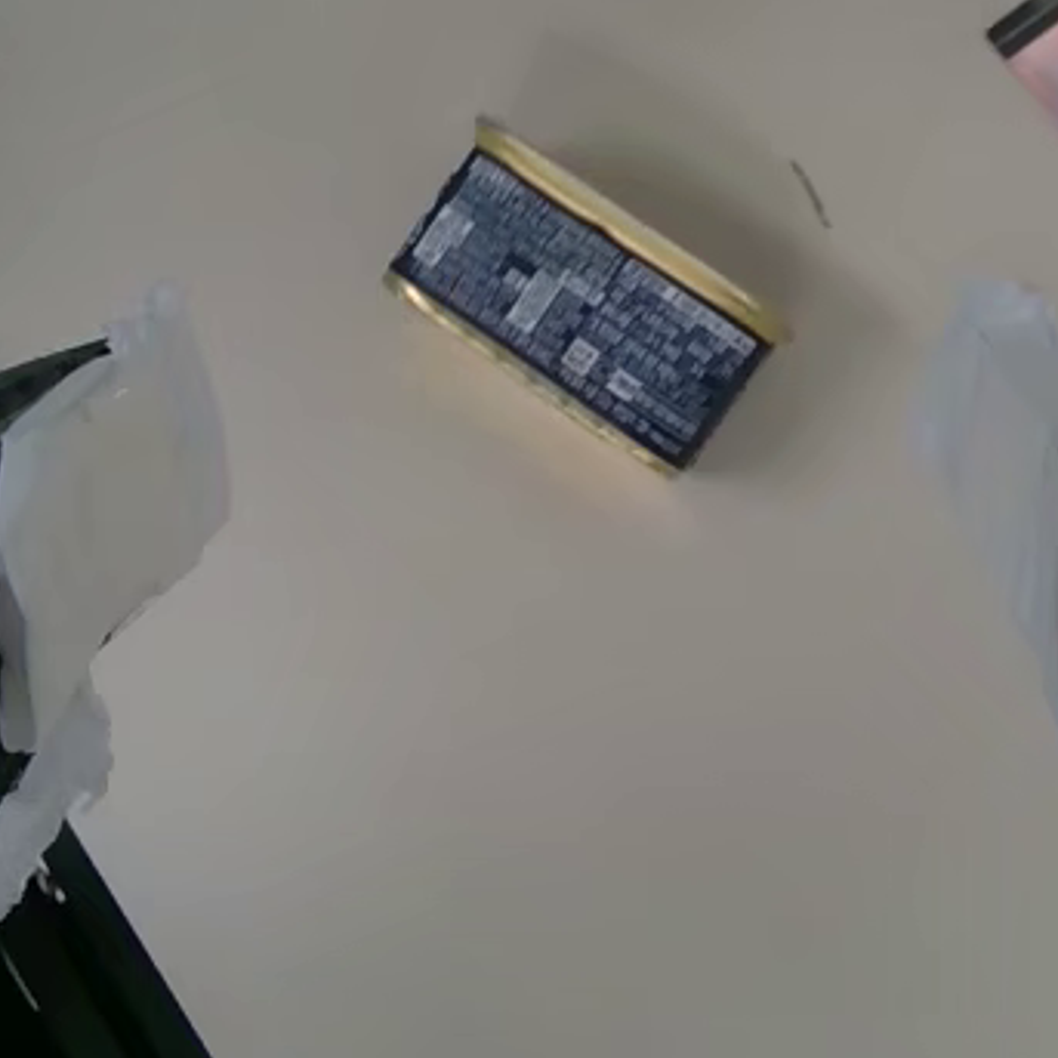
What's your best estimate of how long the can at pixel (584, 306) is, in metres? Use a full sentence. The true length of the can at pixel (584, 306), not its pixel size, is 0.093 metres.
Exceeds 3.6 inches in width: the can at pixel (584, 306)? No.
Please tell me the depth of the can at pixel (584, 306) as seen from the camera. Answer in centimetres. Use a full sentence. The camera is separated from the can at pixel (584, 306) by 30.3 centimetres.
